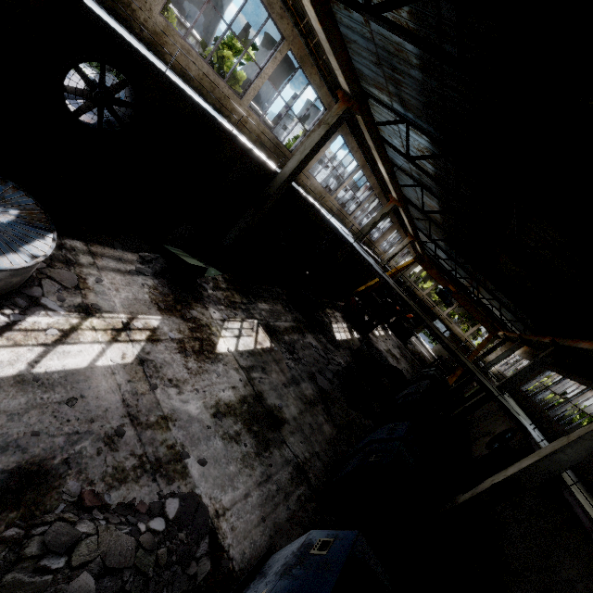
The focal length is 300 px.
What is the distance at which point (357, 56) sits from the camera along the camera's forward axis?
12367mm

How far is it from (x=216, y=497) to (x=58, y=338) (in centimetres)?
381

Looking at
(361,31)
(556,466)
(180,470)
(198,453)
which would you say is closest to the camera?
(180,470)

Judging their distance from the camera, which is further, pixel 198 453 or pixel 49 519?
pixel 198 453

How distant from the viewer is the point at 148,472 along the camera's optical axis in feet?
15.0

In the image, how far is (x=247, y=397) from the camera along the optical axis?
7434 mm

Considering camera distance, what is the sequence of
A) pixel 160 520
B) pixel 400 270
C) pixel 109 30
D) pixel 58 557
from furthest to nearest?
pixel 400 270
pixel 109 30
pixel 160 520
pixel 58 557

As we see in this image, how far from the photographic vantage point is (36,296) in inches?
209

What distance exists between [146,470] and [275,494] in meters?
2.69

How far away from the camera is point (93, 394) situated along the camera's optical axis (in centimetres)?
481

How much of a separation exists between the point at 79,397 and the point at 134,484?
5.16ft

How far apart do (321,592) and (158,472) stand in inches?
112

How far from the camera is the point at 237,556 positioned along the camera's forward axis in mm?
4641

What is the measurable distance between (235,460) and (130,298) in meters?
4.30

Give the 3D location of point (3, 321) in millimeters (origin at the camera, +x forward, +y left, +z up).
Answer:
(4602, 4551, -395)

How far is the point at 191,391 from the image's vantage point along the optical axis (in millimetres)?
6293

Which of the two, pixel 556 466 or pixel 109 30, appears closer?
pixel 109 30

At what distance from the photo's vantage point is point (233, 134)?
9.84m

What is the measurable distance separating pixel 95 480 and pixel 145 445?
33.0 inches

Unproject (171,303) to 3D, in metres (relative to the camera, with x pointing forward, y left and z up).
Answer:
(7.93, 3.33, -0.19)

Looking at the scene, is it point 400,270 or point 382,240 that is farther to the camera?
point 382,240

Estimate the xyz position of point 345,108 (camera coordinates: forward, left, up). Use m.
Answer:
(11.03, -1.81, 6.98)

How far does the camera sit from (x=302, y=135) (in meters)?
15.1
